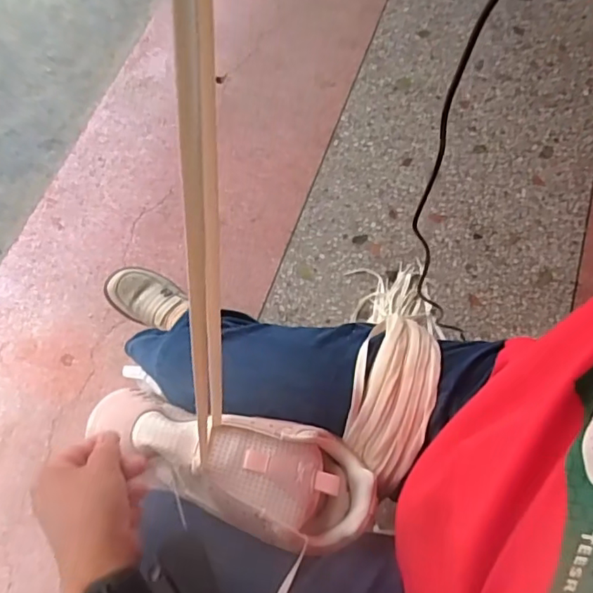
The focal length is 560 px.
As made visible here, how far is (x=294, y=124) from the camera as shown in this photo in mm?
1212

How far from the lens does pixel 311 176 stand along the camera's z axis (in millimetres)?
1149

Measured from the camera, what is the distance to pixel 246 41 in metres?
1.316

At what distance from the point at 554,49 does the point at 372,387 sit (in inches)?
50.36

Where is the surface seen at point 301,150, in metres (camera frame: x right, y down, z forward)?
(0.010, -0.308, 1.175)

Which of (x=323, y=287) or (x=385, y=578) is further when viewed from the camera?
(x=323, y=287)

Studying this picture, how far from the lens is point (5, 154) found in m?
1.240

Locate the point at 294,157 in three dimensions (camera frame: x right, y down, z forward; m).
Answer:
(-0.005, -0.292, 1.170)

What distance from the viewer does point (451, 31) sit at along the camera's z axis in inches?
53.50

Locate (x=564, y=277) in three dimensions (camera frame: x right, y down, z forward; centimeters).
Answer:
(52.7, -3.7, 109.3)

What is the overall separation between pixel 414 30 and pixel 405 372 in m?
1.135

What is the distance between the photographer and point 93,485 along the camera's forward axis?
36.6 cm

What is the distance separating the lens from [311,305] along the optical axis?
102.7cm

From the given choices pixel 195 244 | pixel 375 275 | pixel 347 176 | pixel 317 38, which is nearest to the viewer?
pixel 195 244

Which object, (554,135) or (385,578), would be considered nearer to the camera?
(385,578)

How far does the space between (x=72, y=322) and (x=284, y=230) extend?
0.430 metres

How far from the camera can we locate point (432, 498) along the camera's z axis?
0.390 m

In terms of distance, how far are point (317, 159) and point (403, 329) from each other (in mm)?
728

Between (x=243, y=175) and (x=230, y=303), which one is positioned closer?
(x=230, y=303)

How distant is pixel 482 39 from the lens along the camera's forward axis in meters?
1.323

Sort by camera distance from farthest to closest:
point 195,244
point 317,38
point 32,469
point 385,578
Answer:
1. point 317,38
2. point 32,469
3. point 385,578
4. point 195,244

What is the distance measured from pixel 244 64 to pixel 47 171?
508 millimetres

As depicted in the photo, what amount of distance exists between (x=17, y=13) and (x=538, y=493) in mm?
1756
